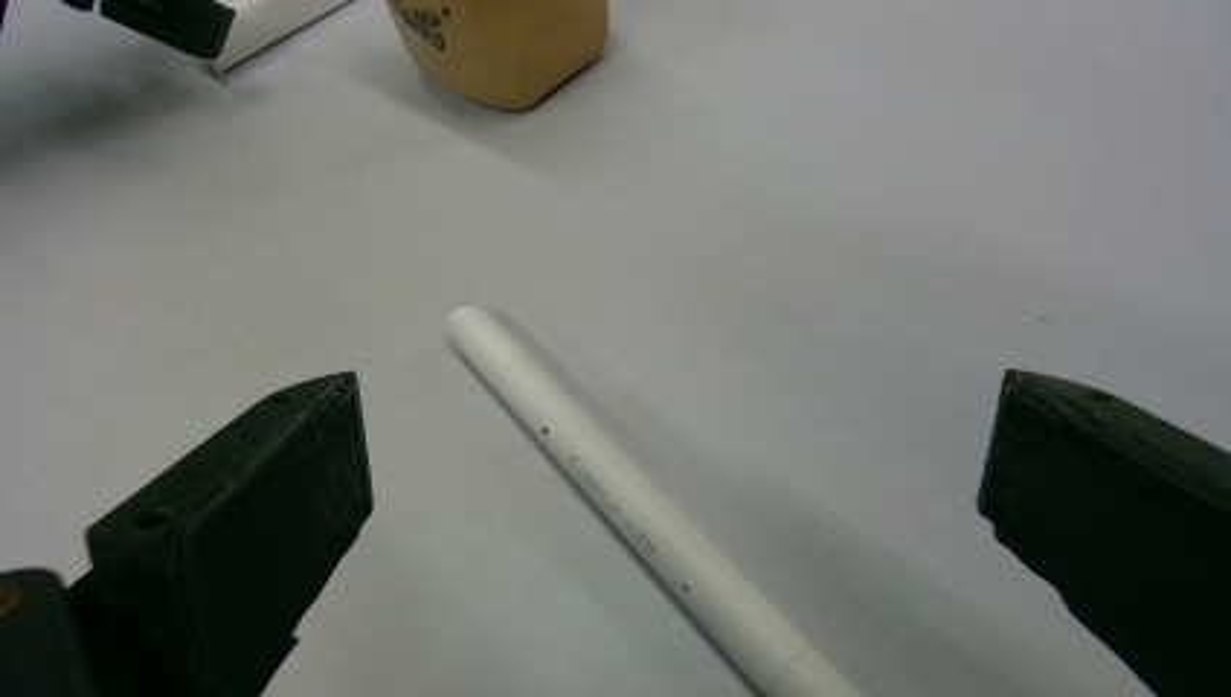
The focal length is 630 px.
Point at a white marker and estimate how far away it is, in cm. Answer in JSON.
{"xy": [759, 637], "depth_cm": 11.8}
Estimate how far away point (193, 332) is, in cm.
19.7
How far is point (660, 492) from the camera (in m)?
0.136
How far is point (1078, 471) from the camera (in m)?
0.073
